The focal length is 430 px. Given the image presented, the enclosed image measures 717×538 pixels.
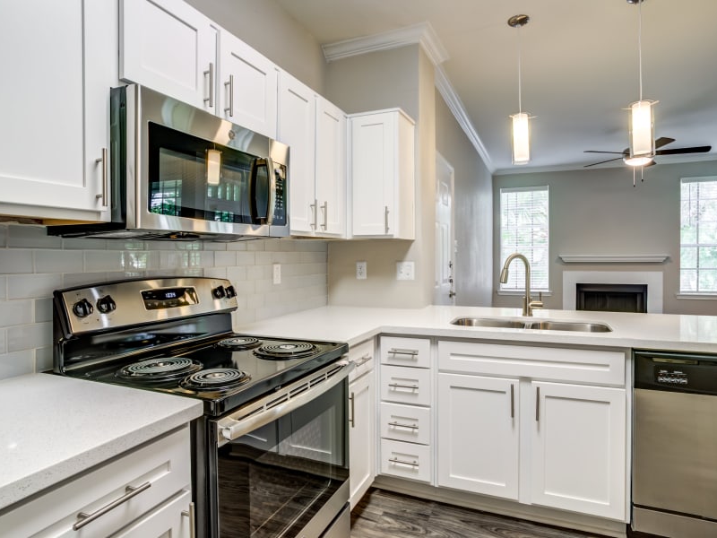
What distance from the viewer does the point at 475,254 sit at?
546 cm

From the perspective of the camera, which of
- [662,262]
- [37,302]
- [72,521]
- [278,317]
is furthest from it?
[662,262]

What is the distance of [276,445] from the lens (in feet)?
4.16

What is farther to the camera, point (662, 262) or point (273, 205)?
point (662, 262)

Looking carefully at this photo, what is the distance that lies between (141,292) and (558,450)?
1.81m

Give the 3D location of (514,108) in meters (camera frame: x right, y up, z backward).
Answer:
(1.52, 1.56, -4.14)

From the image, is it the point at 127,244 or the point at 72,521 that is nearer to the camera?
the point at 72,521

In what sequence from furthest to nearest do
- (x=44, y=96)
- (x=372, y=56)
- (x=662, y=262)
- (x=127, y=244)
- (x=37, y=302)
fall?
(x=662, y=262) > (x=372, y=56) > (x=127, y=244) > (x=37, y=302) > (x=44, y=96)

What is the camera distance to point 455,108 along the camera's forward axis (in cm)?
403

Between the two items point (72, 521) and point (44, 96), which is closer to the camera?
point (72, 521)

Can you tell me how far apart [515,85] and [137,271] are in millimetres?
3293

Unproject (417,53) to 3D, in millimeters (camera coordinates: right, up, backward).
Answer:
(367, 1342, -2671)

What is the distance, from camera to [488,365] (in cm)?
195

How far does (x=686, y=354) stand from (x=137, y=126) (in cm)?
207

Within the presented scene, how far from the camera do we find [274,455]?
1.26 metres

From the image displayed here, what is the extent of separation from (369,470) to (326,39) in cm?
255

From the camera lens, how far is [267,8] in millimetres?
2303

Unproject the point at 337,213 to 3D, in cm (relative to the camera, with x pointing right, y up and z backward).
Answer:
(-12, 31, -242)

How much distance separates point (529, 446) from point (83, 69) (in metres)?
2.10

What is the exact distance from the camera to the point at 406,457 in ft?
6.98

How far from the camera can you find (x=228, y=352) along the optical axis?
1577mm

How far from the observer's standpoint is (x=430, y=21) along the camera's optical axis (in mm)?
2573

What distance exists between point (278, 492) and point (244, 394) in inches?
14.3
